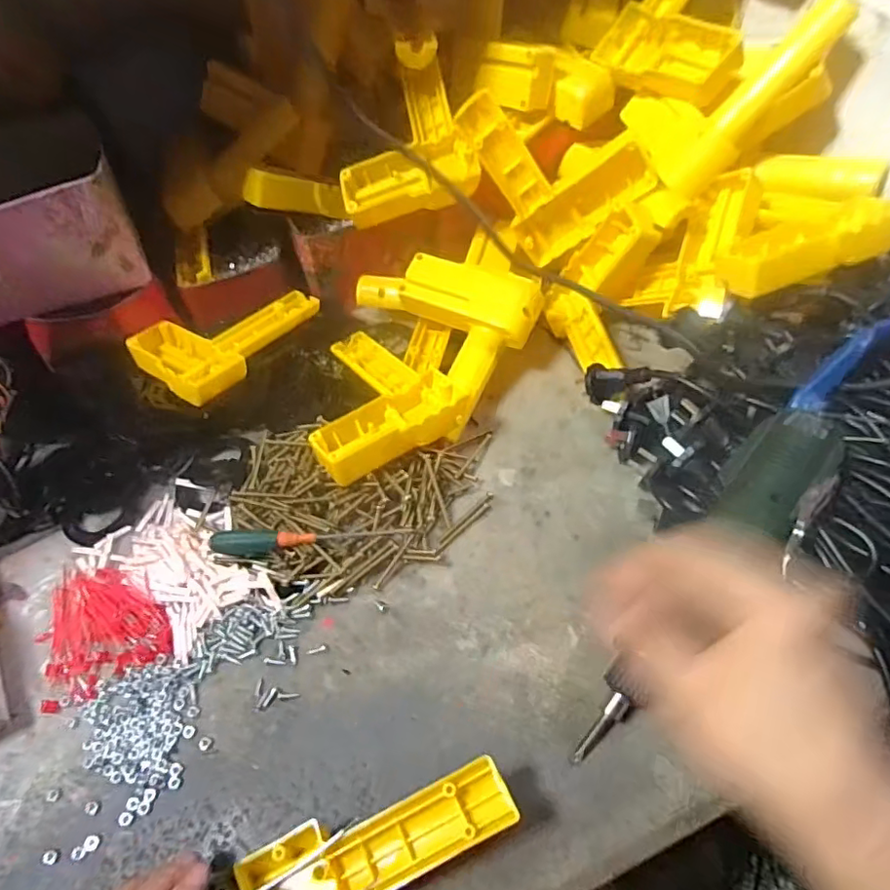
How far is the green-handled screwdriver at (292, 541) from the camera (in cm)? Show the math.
Edges: (212, 536), (416, 533)
True span across the line of sight ≈ 14.6 cm
Apparent span = √((416 − 212)² + (536 − 533)²) = 204 px
Focal length ≈ 570 px
Depth = focal length × true span ÷ apparent span = 570 × 14.6 ÷ 204 = 40.8 cm
